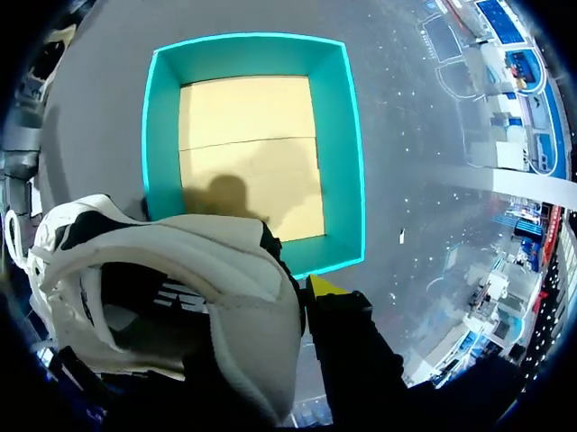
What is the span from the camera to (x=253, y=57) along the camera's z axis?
0.816ft

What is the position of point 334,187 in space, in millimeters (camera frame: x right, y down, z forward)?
(76, -36, 344)

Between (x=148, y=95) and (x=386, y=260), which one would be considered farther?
(x=386, y=260)

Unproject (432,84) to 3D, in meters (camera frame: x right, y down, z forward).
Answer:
(0.505, -0.446, 0.442)

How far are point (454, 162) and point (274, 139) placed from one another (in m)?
0.679

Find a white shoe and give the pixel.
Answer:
(172,288)

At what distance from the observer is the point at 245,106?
12.96 inches

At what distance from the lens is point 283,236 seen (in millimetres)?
392

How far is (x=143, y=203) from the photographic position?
307 millimetres

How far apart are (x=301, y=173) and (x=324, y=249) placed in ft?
0.512

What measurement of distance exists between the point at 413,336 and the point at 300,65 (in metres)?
1.210

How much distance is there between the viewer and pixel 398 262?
0.510 metres

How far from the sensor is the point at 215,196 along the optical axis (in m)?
0.344

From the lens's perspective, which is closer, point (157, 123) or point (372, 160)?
point (157, 123)

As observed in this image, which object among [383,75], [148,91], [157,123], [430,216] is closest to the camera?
[148,91]

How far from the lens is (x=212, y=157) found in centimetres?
33.1

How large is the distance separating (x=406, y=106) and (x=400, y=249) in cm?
42.7

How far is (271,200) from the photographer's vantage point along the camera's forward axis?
374mm
